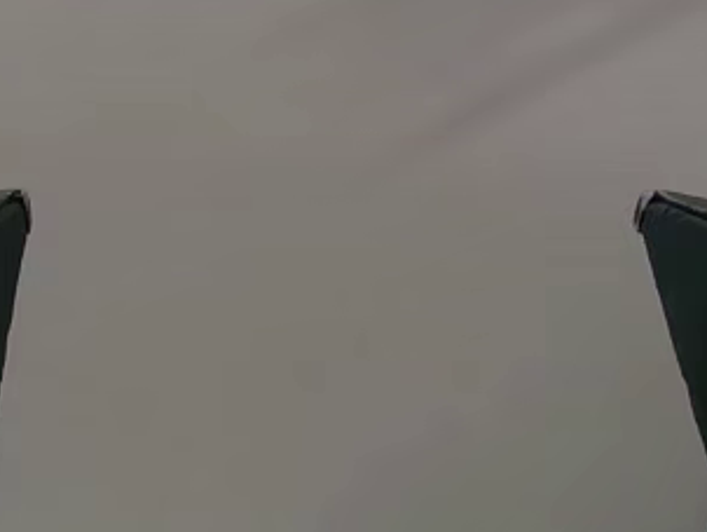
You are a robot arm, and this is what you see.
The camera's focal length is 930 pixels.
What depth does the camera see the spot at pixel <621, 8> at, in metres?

Maybe 0.394 meters.

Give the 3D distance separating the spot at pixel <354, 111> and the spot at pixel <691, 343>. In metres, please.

I'd say 0.266 meters.

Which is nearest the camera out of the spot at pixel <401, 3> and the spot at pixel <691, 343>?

I'd say the spot at pixel <691, 343>.

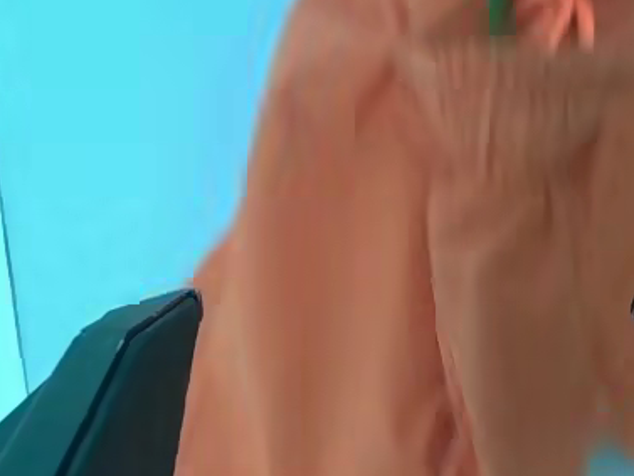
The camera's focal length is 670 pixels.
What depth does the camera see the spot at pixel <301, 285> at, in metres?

Maybe 0.203 meters.

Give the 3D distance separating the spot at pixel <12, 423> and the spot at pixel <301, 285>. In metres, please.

I'd say 0.137 meters.

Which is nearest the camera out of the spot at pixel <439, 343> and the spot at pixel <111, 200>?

I'd say the spot at pixel <439, 343>.

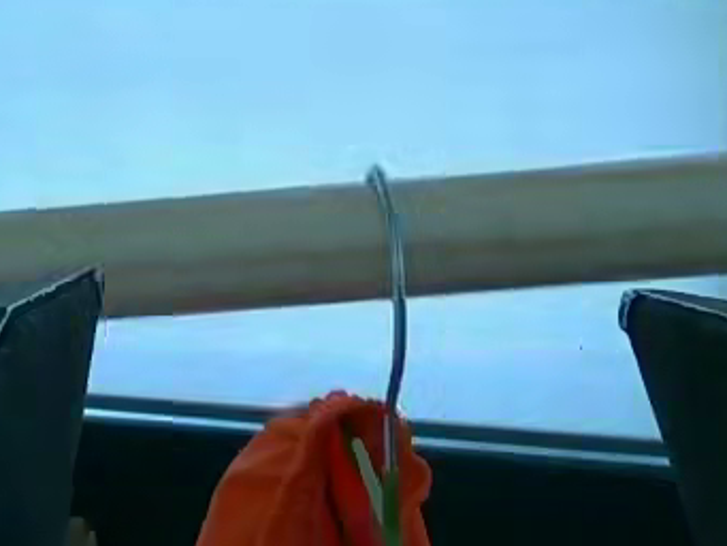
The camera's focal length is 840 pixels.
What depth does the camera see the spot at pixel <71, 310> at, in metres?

Maybe 0.092 meters.

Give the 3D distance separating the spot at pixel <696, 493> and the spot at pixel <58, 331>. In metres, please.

I'd say 0.071 meters.

